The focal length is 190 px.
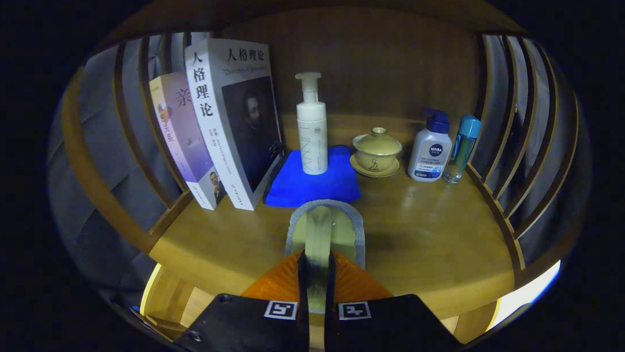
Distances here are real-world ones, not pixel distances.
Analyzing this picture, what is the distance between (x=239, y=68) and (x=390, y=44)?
0.246 meters

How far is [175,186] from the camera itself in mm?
255

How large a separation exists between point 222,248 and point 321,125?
0.232m

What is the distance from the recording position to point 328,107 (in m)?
0.323

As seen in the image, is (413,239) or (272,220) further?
(272,220)

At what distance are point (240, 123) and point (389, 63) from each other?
264 millimetres

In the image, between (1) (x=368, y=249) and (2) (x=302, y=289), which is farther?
(1) (x=368, y=249)

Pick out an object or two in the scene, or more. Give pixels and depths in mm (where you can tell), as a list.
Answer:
- counter [437, 233]: 194 mm
- blue cloth [294, 188]: 262 mm
- pale brush [320, 230]

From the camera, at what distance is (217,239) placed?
217 mm

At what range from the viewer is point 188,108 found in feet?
0.612

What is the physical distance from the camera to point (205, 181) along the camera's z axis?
0.245 metres

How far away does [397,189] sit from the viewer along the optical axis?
0.902 ft

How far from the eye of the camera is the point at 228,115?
0.186 m

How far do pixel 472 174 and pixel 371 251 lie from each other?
0.921 ft

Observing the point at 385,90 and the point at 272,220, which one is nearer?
the point at 272,220

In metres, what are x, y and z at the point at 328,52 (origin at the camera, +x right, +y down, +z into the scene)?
(0.024, -0.241, 0.253)

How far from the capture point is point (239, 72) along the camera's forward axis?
0.602 ft

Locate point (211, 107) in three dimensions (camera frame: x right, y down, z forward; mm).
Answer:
(-108, -82, 164)
